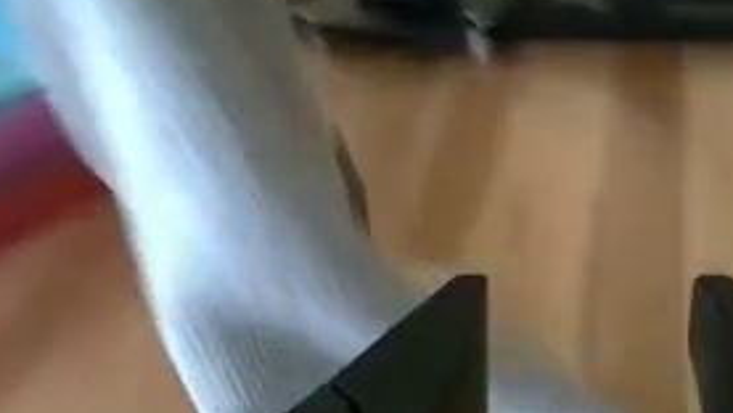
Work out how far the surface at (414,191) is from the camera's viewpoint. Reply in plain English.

Along the camera's viewing axis, the surface at (414,191) is 17.1in out.

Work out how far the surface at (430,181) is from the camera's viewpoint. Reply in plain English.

Along the camera's viewing axis, the surface at (430,181) is 17.3in out.

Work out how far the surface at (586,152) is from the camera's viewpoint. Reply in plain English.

Along the camera's viewing axis, the surface at (586,152) is 17.1in out.

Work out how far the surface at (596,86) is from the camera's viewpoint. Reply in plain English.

Along the camera's viewing axis, the surface at (596,86) is 18.9in out.

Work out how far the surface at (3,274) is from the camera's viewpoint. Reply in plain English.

Along the camera's viewing axis, the surface at (3,274) is 17.3in out.

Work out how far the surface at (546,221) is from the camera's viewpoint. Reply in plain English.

Along the camera's viewing axis, the surface at (546,221) is 15.7in out.

